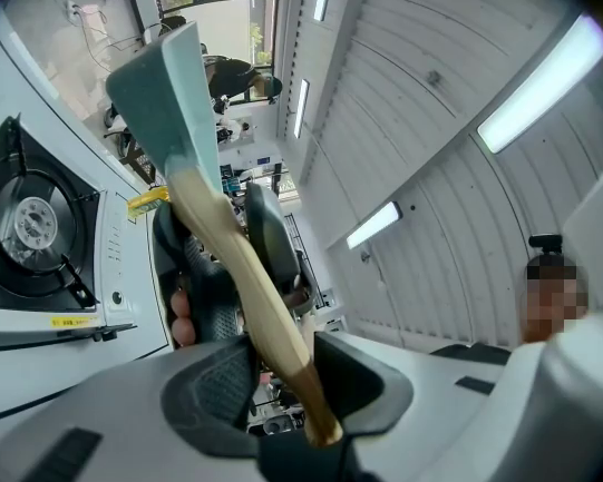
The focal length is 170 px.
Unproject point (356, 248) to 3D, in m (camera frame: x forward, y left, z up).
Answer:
(3.158, -1.043, -0.141)

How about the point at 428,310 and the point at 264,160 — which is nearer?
the point at 428,310

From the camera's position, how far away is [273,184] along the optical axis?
15.101ft

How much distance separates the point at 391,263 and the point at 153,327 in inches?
105.32

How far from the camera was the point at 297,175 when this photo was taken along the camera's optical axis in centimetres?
418.0

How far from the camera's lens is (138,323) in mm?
273

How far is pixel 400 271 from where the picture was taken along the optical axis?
2.199 m

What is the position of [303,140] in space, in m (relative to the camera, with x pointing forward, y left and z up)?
(3.482, -0.079, 2.232)

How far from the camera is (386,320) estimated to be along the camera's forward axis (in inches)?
106.35

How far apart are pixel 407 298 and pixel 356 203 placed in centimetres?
169.1

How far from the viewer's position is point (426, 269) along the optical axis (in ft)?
5.852

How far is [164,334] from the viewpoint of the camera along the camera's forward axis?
35.0 centimetres

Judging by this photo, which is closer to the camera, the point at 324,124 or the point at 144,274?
the point at 144,274

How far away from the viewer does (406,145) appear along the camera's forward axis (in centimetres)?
159.0

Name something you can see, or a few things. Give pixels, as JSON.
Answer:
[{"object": "single burner", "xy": [32, 220]}]

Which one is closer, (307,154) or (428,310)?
(428,310)

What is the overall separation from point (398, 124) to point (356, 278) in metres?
2.782

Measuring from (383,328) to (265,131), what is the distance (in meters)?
5.252
